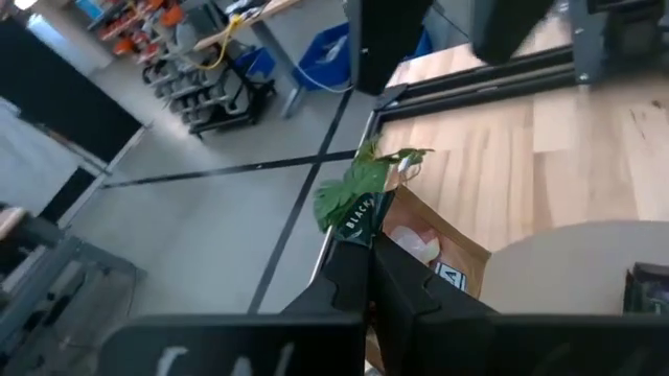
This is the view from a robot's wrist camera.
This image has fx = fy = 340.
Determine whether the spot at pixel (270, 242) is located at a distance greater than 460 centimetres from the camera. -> No
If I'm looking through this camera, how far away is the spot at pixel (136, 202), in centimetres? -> Approx. 330.5 centimetres
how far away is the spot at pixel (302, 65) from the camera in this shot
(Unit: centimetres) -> Approx. 277.3 centimetres
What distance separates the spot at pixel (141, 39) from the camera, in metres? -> Approx. 2.644 metres
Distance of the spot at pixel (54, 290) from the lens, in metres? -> Approx. 2.171 metres
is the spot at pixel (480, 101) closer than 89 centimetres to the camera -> Yes
